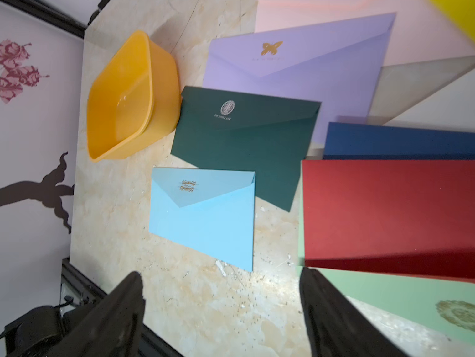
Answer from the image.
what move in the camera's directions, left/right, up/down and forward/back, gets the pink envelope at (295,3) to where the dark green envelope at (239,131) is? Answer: 6.1 cm to the left, then 13.1 cm down, then 3.8 cm forward
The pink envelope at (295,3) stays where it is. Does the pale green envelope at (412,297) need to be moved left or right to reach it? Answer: left
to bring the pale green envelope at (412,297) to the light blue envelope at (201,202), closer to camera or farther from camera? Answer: farther
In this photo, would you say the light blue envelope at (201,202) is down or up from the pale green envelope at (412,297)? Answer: up
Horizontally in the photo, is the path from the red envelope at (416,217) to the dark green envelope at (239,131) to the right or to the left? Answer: left
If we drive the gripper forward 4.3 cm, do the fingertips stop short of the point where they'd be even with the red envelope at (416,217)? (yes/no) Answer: yes
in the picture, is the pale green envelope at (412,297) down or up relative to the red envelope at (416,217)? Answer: down
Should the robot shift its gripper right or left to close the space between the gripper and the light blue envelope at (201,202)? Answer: left
